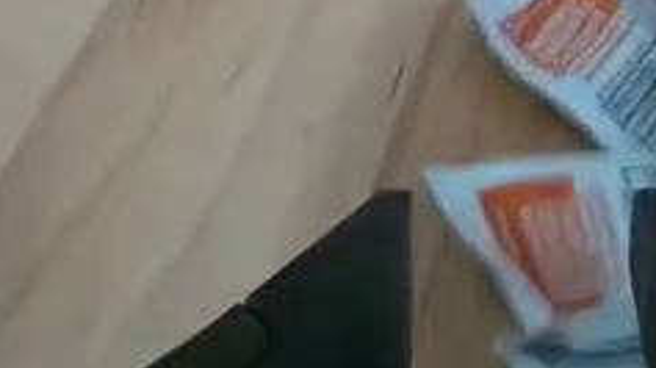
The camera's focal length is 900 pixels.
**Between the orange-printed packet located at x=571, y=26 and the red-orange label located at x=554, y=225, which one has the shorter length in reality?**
red-orange label

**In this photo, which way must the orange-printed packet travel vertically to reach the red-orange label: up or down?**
down

